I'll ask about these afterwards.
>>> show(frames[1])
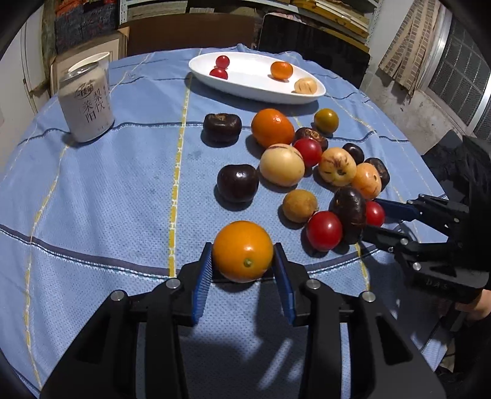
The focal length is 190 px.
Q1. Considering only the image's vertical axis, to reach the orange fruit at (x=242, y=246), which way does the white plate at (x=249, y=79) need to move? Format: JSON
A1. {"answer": "down"}

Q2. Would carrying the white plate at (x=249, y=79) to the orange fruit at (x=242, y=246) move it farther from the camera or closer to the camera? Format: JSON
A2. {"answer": "closer"}

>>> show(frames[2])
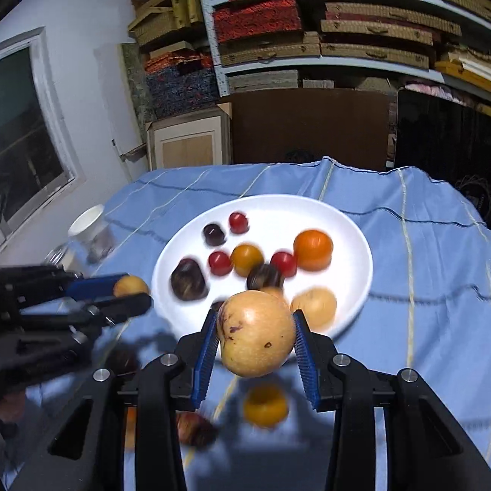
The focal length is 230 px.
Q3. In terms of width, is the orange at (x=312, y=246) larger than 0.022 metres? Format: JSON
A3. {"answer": true}

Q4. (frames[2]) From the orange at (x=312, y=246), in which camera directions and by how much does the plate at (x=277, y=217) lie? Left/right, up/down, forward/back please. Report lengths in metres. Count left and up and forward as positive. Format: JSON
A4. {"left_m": 0.031, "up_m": 0.048, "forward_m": 0.095}

